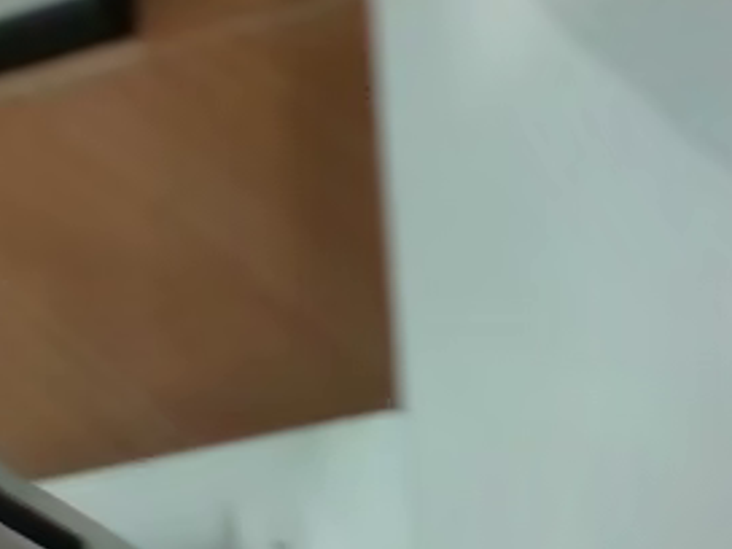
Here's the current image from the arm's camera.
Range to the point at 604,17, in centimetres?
I'd say 37.3 cm.

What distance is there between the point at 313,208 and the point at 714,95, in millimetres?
They're about 803 mm apart.

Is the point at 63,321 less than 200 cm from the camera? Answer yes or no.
Yes

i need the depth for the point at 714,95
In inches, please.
Close to 13.9 in.

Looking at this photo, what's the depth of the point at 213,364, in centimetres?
111.9 cm.

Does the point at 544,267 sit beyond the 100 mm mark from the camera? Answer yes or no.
Yes

